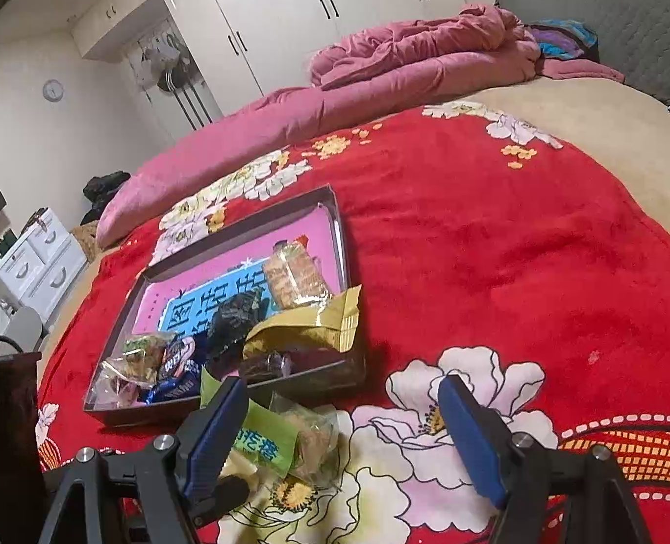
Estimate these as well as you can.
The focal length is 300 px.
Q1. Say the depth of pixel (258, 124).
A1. 64.0cm

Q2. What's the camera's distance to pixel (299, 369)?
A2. 18.6cm

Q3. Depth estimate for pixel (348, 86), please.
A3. 60.0cm

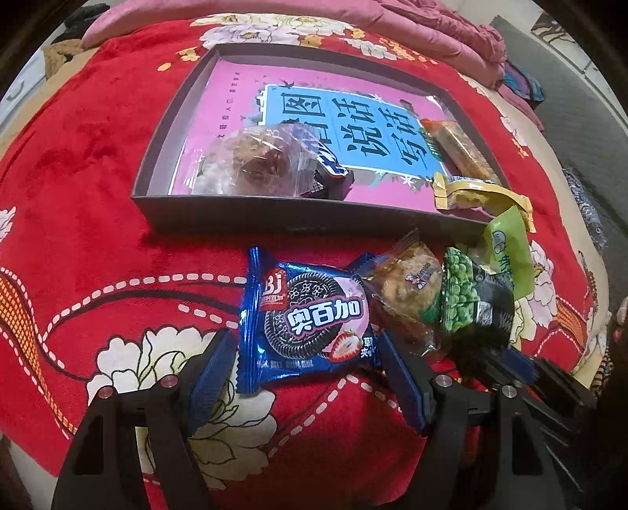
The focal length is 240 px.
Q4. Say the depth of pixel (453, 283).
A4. 10.8cm

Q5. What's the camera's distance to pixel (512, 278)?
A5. 14.6cm

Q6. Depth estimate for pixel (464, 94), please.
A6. 28.6cm

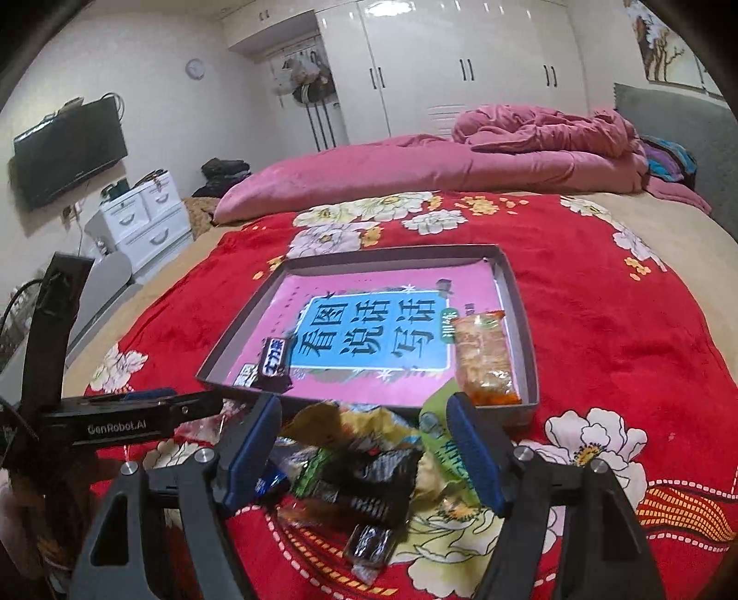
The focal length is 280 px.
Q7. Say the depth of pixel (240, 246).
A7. 57.0cm

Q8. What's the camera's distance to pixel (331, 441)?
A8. 13.1cm

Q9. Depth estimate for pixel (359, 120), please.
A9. 211.1cm

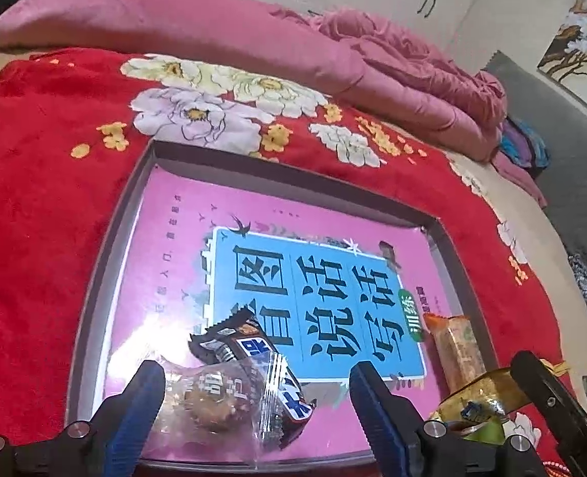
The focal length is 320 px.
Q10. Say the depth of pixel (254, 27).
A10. 50.4cm

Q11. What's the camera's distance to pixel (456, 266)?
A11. 29.6cm

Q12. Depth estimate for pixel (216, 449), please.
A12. 11.2cm

